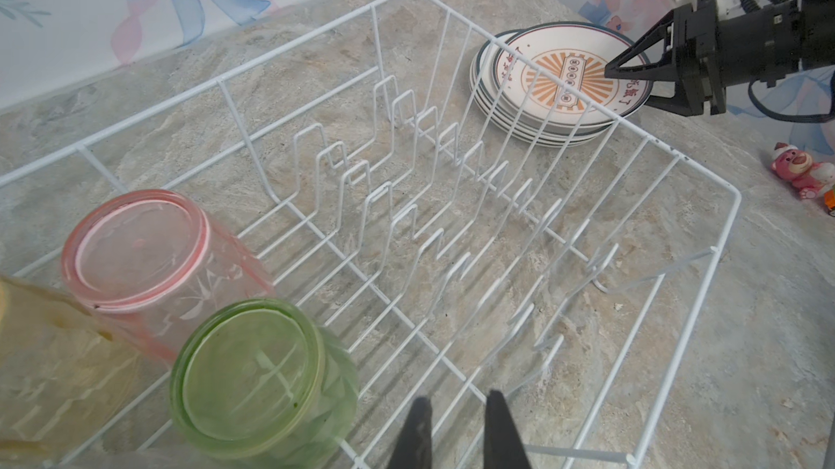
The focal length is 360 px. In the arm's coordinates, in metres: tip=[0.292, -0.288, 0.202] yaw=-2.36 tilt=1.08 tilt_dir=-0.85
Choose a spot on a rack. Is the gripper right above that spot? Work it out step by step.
Rack: pixel (442, 236)
Where the gripper would land: (415, 456)
Offset right in the image ≈ 0.016 m
Offset up in the image ≈ 0.161 m
Image right, in the arm's axes = (cos(yaw), sin(yaw)) = (cos(-2.36), sin(-2.36)) = (-0.710, -0.704)
Image up, in the arm's axes = (-sin(yaw), cos(yaw)) = (0.704, -0.710)
Move = offset right * image right + offset up * image up = 0.016 * (-0.710, -0.704) + 0.161 * (0.704, -0.710) = (0.102, -0.126) m
Goal = tip + move = (0.292, -0.288) + (0.102, -0.126) = (0.394, -0.414) m
Distance to move = sqrt(0.102^2 + (-0.126)^2) = 0.162 m
Lined up (within 0.02 m)? 0.162 >= 0.02, so no
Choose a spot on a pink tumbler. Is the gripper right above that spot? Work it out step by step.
Pink tumbler: pixel (155, 265)
Where the gripper would land: (415, 456)
Offset right in the image ≈ -0.139 m
Offset up in the image ≈ 0.070 m
Image right, in the arm's axes = (cos(yaw), sin(yaw)) = (cos(-2.36), sin(-2.36)) = (-0.710, -0.704)
Image up, in the arm's axes = (-sin(yaw), cos(yaw)) = (0.704, -0.710)
Move = offset right * image right + offset up * image up = -0.139 * (-0.710, -0.704) + 0.070 * (0.704, -0.710) = (0.148, 0.048) m
Goal = tip + move = (0.292, -0.288) + (0.148, 0.048) = (0.440, -0.240) m
Distance to move = sqrt(0.148^2 + 0.048^2) = 0.156 m
Lined up (within 0.02 m)? 0.156 >= 0.02, so no
